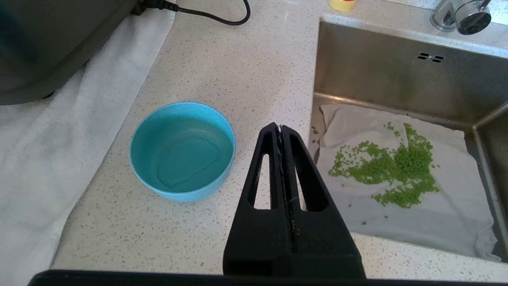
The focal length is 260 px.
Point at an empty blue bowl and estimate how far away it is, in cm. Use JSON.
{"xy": [182, 151], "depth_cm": 31.4}
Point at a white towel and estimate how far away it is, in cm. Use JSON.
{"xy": [60, 139], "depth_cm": 31.3}
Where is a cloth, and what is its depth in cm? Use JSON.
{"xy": [370, 212], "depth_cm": 51.5}
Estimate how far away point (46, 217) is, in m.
0.28
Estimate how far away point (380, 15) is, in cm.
50.6
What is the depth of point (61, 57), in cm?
28.8
